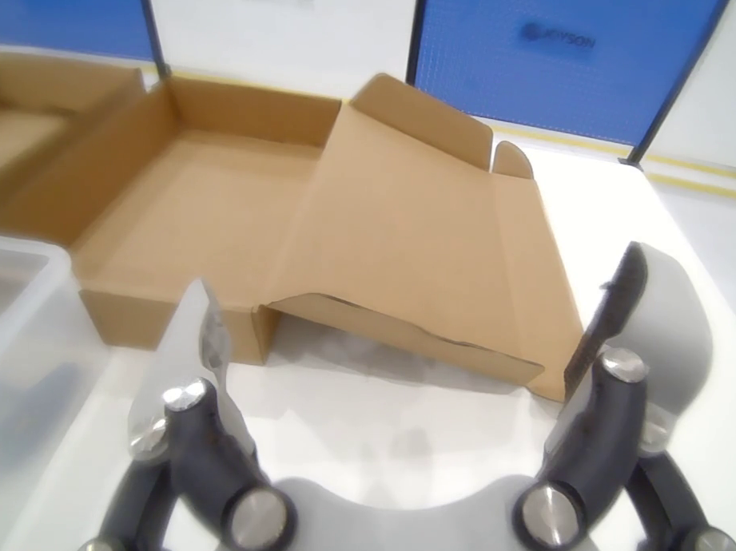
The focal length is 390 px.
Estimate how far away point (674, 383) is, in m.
0.072
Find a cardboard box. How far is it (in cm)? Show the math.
Pixel: (379, 217)
Edge pixels: (29, 183), (556, 248)
Apparent size = sqrt((556 - 29)**2 + (248 - 183)**2) = 531 px
True size ~ 49.0 cm
Distance = focal length * true size / apparent size = 390 * 49.0 / 531 = 36.0 cm
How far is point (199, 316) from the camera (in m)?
0.098
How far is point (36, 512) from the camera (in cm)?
20.2
